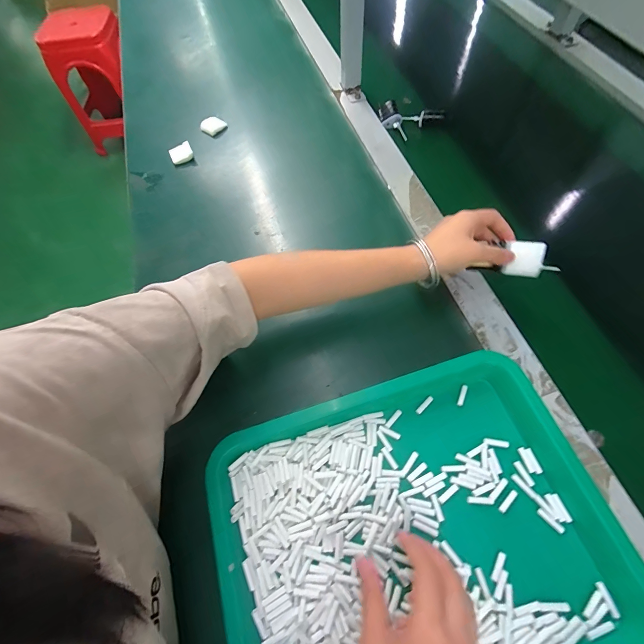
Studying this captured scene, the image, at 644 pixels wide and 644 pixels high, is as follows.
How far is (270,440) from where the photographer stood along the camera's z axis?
1.056ft

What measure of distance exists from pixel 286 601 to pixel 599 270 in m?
1.078

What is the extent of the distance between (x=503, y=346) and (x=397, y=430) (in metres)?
0.161

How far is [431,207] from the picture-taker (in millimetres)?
470

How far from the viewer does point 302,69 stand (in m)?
0.684

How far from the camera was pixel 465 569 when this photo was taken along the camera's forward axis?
277 mm

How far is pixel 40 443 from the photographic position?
181 mm

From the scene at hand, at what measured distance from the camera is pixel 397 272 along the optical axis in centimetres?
34.1

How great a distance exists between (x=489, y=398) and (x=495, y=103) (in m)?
0.916

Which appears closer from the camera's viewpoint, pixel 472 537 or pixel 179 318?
pixel 179 318

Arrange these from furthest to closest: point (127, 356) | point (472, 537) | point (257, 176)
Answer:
point (257, 176)
point (472, 537)
point (127, 356)

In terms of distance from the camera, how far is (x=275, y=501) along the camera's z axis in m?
0.308

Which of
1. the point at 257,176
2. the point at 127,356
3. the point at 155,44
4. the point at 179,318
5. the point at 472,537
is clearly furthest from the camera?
the point at 155,44

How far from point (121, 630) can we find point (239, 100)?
0.778m

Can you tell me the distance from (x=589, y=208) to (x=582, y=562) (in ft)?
2.922

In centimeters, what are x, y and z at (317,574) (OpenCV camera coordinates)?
(-0.4, 22.2, 28.3)

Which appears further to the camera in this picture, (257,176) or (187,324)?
(257,176)

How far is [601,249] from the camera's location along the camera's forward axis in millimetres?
862

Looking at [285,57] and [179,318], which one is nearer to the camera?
[179,318]

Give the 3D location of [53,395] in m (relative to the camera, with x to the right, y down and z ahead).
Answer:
(-0.156, 0.043, 0.187)

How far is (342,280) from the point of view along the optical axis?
34.0 centimetres

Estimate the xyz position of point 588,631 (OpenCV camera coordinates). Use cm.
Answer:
(21.3, 24.7, 25.7)

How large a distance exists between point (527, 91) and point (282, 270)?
0.894m
